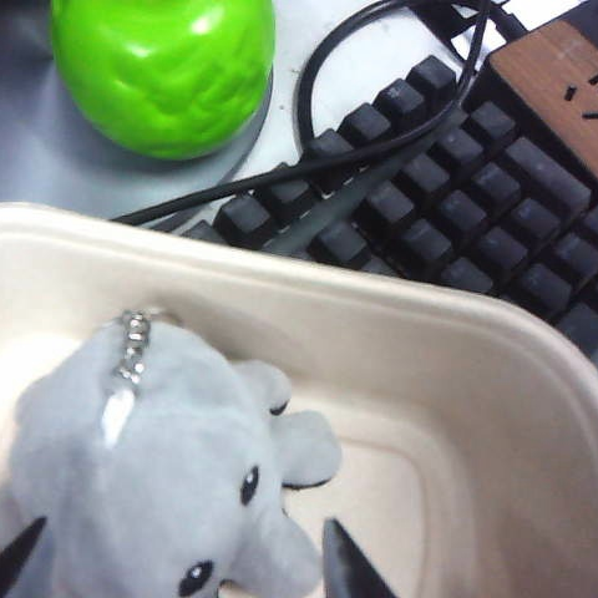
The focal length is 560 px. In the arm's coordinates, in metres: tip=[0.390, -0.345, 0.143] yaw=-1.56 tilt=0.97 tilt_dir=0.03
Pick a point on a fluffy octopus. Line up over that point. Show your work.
Fluffy octopus: at (157, 461)
Going straight down, the gripper lands at: (195, 534)
Error right in the picture ≈ -0.007 m
Error up in the picture ≈ 0.011 m
Picture right, in the arm's axes = (cos(yaw), sin(yaw)) = (cos(-1.56), sin(-1.56)) = (0.011, -1.000)
Picture up, in the arm's axes = (-sin(yaw), cos(yaw)) = (1.000, 0.011)
Move = error right × picture right + error up × picture up = -0.007 × (0.011, -1.000) + 0.011 × (1.000, 0.011) = (0.011, 0.007) m
Goal = tip + move = (0.390, -0.345) + (0.011, 0.007) = (0.401, -0.338) m
Length of the move = √(0.011² + 0.007²) = 0.013 m
Lined up before moving (within 0.02 m)? 0.013 < 0.02, so yes
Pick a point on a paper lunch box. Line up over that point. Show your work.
Paper lunch box: at (330, 273)
Going straight down, the gripper lands at: (195, 534)
Error right in the picture ≈ 0.029 m
Error up in the picture ≈ 0.060 m
Picture right, in the arm's axes = (cos(yaw), sin(yaw)) = (cos(-1.56), sin(-1.56)) = (0.011, -1.000)
Picture up, in the arm's axes = (-sin(yaw), cos(yaw)) = (1.000, 0.011)
Move = error right × picture right + error up × picture up = 0.029 × (0.011, -1.000) + 0.060 × (1.000, 0.011) = (0.060, -0.028) m
Goal = tip + move = (0.390, -0.345) + (0.060, -0.028) = (0.450, -0.373) m
Length of the move = √(0.060² + (-0.028)²) = 0.066 m
Lined up before moving (within 0.02 m)? 0.066 ≥ 0.02, so no
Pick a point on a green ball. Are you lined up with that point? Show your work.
Green ball: at (163, 69)
Going straight down, the gripper lands at: (195, 534)
Error right in the picture ≈ -0.020 m
Error up in the picture ≈ 0.138 m
Picture right, in the arm's axes = (cos(yaw), sin(yaw)) = (cos(-1.56), sin(-1.56)) = (0.011, -1.000)
Picture up, in the arm's axes = (-sin(yaw), cos(yaw)) = (1.000, 0.011)
Move = error right × picture right + error up × picture up = -0.020 × (0.011, -1.000) + 0.138 × (1.000, 0.011) = (0.138, 0.022) m
Goal = tip + move = (0.390, -0.345) + (0.138, 0.022) = (0.528, -0.323) m
Length of the move = √(0.138² + 0.022²) = 0.140 m
Lined up (within 0.02 m)? 0.140 ≥ 0.02, so no
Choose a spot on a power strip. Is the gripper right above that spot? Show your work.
Power strip: at (568, 87)
Going straight down, the gripper lands at: (195, 534)
Error right in the picture ≈ 0.141 m
Error up in the picture ≈ 0.181 m
Picture right, in the arm's axes = (cos(yaw), sin(yaw)) = (cos(-1.56), sin(-1.56)) = (0.011, -1.000)
Picture up, in the arm's axes = (-sin(yaw), cos(yaw)) = (1.000, 0.011)
Move = error right × picture right + error up × picture up = 0.141 × (0.011, -1.000) + 0.181 × (1.000, 0.011) = (0.183, -0.139) m
Goal = tip + move = (0.390, -0.345) + (0.183, -0.139) = (0.573, -0.484) m
Length of the move = √(0.183² + (-0.139)²) = 0.230 m
Lined up (within 0.02 m)? 0.230 ≥ 0.02, so no
